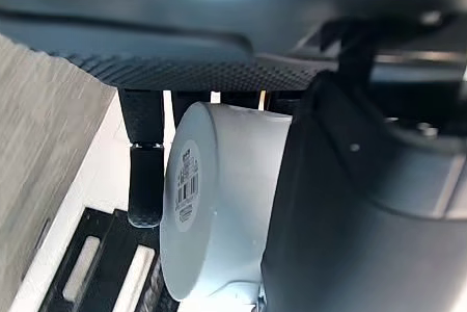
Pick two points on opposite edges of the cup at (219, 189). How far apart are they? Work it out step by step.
Real size ≈ 6.0 cm
Edges: (199, 297), (235, 106)
Size in pixels = √((235 − 199)² + (297 − 106)²) = 194 px
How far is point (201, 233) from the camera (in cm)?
8.9
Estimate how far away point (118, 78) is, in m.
0.09
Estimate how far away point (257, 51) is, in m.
0.06
